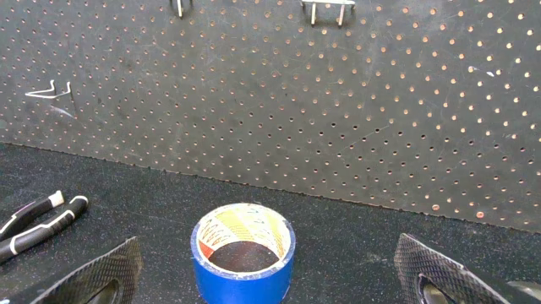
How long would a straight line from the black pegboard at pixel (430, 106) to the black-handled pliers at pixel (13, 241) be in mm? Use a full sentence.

The actual distance between the black pegboard at pixel (430, 106) and the black-handled pliers at pixel (13, 241) is close to 452 mm.

